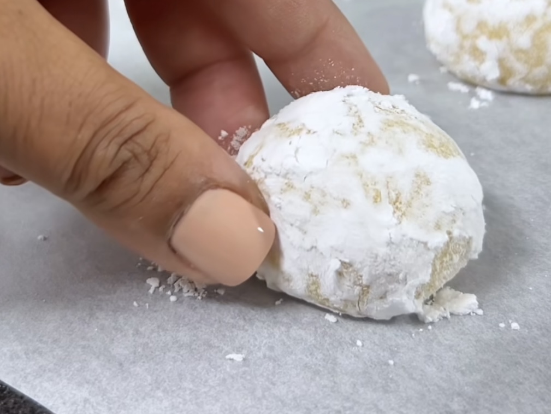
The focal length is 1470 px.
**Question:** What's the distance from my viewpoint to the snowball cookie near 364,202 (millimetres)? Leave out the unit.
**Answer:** 233

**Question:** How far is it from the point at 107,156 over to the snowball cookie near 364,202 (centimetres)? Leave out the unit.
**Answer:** 4.7

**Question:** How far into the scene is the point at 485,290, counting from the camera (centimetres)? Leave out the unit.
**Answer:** 24.1

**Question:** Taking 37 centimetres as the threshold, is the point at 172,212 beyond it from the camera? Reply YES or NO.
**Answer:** NO

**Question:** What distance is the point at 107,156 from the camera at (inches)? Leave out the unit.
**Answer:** 8.0

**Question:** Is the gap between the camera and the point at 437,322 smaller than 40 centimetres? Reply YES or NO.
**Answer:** YES

